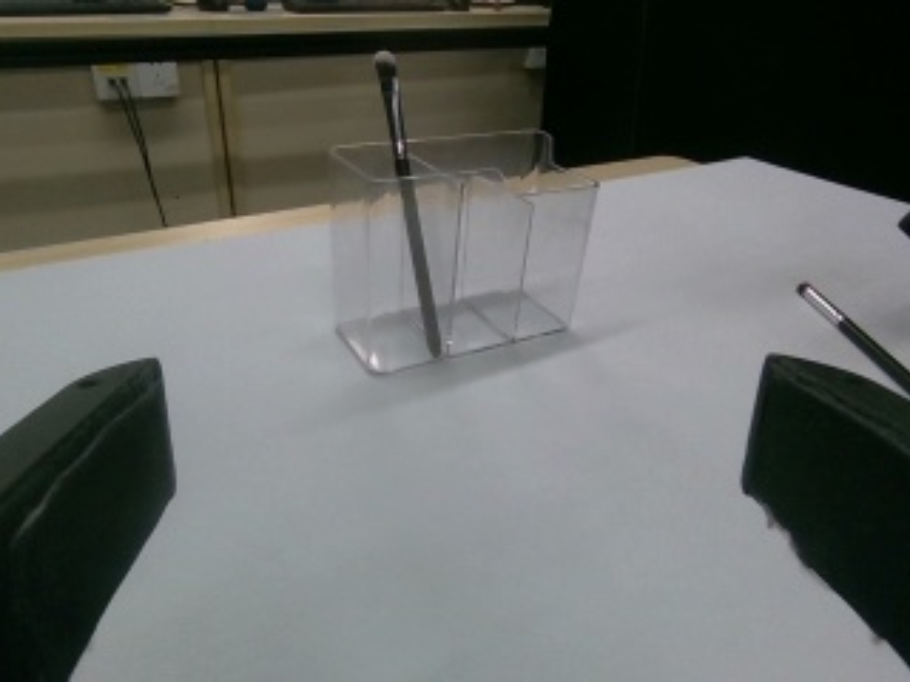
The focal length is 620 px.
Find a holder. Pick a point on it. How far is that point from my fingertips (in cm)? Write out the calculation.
Where the fingertips would meet: at (452, 376), depth ≈ 11.2 cm
Holder: at (507, 206), depth ≈ 29.0 cm
Forward = object depth − fingertip depth = 29.0 − 11.2 = 17.8 cm
Right of the fingertips ≈ 4.3 cm
Down from the fingertips ≈ -7.0 cm
Total distance = √(forward² + right² + down²) = √(17.8² + 4.3² + (-7.0)²) = 19.6 cm
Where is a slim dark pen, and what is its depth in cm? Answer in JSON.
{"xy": [865, 348], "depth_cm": 33.9}
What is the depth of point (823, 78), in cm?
108.5
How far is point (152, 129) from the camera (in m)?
1.377
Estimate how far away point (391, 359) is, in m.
0.306
